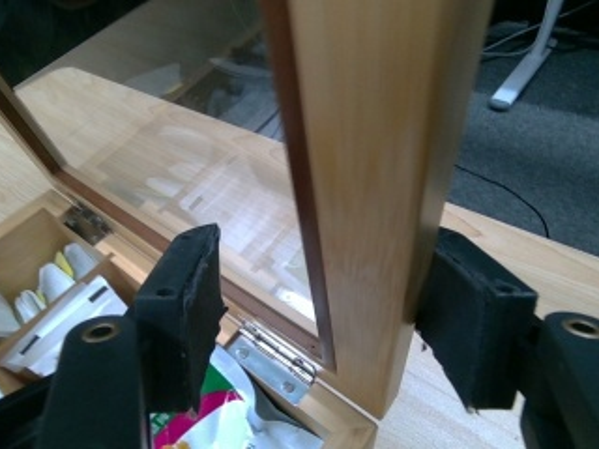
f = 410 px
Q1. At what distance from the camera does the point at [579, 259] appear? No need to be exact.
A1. about 27 cm

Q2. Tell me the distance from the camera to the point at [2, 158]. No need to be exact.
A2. about 40 cm

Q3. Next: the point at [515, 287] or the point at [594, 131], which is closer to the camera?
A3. the point at [515, 287]

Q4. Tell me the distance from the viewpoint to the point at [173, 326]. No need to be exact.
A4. about 7 cm

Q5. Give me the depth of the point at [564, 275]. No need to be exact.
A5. about 26 cm

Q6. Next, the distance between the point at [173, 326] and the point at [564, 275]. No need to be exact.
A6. about 27 cm

